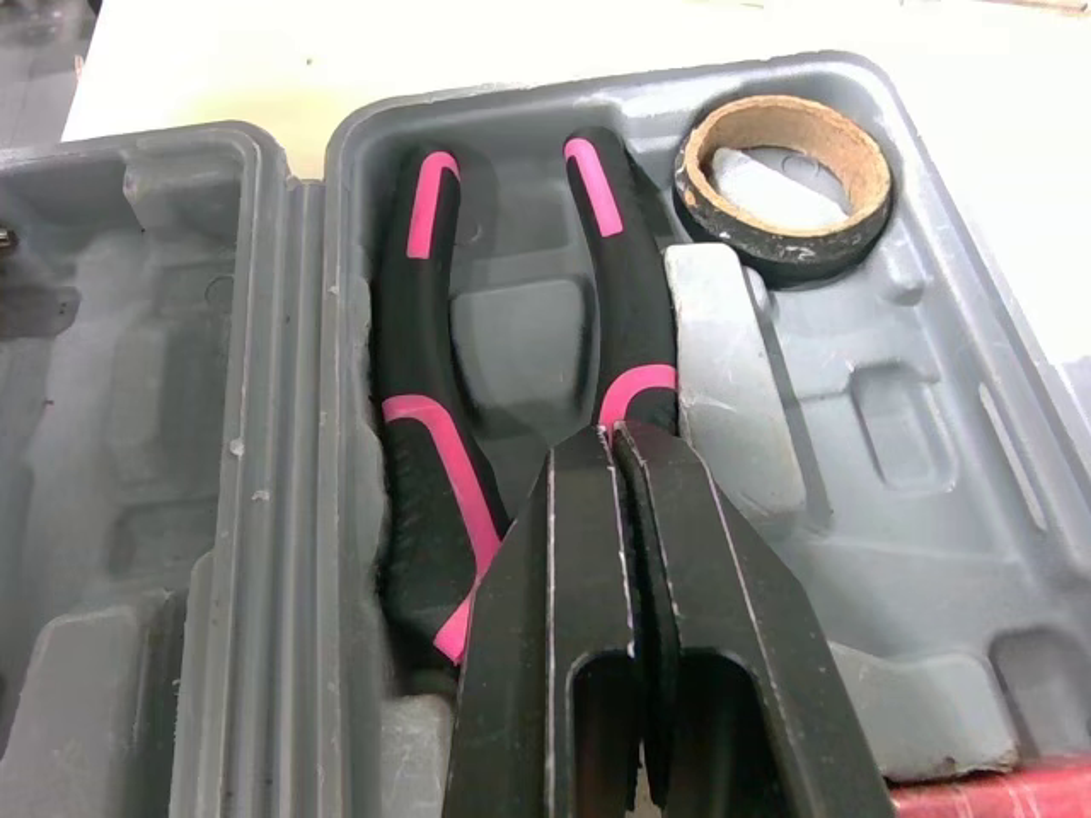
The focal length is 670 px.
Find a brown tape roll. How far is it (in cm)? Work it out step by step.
Pixel: (790, 256)
Edges: (707, 117), (868, 249)
Size in the image = sqrt((868 - 707)**2 + (249 - 117)**2) = 208 px
Actual size ~ 3.8 cm
Distance = focal length * actual size / size in the image = 670 * 3.8 / 208 = 12.2 cm
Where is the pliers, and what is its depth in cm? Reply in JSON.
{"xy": [449, 518], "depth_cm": 9.2}
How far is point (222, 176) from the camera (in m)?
0.126
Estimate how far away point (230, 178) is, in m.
0.126
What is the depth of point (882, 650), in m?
0.093
